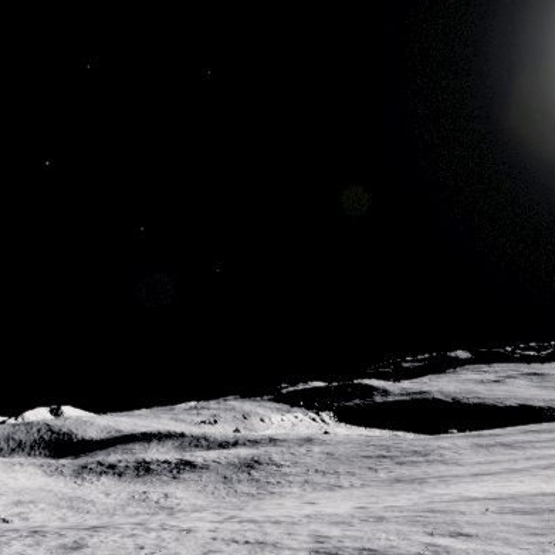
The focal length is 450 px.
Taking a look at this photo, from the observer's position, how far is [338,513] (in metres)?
15.0

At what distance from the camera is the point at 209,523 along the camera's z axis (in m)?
15.1

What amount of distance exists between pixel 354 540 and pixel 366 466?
41.4 meters

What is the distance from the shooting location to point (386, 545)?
8781 mm

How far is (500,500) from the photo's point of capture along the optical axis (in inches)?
560

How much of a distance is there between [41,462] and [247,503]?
46530 millimetres

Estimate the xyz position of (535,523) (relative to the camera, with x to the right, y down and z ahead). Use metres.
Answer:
(5.31, 5.05, 9.94)

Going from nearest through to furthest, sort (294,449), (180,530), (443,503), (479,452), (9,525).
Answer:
(180,530) → (443,503) → (9,525) → (479,452) → (294,449)

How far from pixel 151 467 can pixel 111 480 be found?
19.5ft

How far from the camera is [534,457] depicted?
4126cm

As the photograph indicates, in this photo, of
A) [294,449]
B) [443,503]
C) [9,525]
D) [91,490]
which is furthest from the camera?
[294,449]

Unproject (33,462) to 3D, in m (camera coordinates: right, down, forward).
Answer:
(-34.42, 25.93, 65.65)

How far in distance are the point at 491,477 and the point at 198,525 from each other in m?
17.3

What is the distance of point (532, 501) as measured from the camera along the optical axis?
1319 cm

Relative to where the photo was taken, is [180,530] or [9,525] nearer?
[180,530]

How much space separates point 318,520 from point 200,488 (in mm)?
33992

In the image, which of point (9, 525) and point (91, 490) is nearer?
point (9, 525)

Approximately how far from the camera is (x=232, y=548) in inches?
375

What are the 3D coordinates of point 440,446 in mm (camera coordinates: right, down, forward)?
(19767, 20518, 57603)

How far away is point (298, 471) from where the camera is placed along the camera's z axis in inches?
1908

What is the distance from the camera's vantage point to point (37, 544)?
37.7 feet

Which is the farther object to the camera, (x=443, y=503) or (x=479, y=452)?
(x=479, y=452)

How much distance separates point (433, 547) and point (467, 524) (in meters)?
2.40
